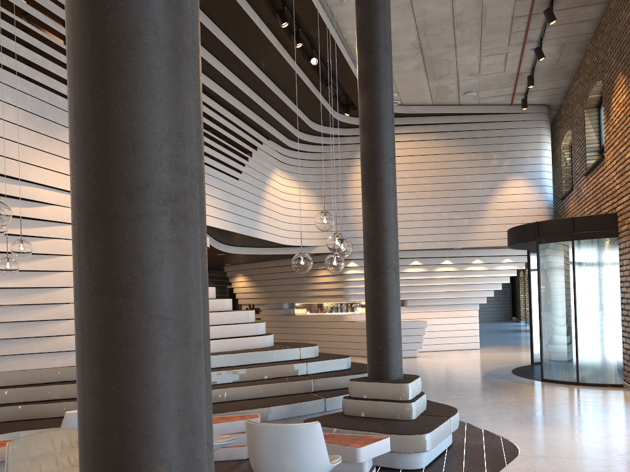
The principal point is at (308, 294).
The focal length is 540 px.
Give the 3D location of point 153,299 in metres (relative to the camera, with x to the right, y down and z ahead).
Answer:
(-0.41, 0.01, 1.42)

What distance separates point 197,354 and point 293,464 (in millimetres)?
2333

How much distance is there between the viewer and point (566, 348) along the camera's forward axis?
9.03 metres

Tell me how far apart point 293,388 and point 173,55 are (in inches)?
223

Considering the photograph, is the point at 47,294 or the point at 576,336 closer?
the point at 47,294

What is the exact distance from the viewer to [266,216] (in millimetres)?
11919

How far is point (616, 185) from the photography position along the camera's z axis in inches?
338

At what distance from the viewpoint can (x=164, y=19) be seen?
1451 millimetres

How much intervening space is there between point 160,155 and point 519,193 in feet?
43.7

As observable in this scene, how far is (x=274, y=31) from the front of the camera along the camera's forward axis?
882cm

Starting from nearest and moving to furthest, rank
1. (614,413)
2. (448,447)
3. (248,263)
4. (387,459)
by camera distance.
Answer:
1. (387,459)
2. (448,447)
3. (614,413)
4. (248,263)

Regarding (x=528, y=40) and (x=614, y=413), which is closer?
(x=614, y=413)

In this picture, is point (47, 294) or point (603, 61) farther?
point (603, 61)

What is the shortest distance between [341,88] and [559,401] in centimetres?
773

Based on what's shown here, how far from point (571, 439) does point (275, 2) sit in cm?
724

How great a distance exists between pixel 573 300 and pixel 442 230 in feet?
16.1

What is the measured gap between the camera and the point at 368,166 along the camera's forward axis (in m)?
5.67

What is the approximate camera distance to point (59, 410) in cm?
588

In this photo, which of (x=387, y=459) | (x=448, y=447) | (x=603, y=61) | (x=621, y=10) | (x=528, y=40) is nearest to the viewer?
(x=387, y=459)

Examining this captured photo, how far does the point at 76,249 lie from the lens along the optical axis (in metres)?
1.46

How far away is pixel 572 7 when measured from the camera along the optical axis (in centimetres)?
877

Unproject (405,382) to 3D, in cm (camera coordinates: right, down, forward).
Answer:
(97, 88, 543)

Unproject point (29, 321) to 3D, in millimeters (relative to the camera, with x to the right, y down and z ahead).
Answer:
(-3223, 306, 6268)
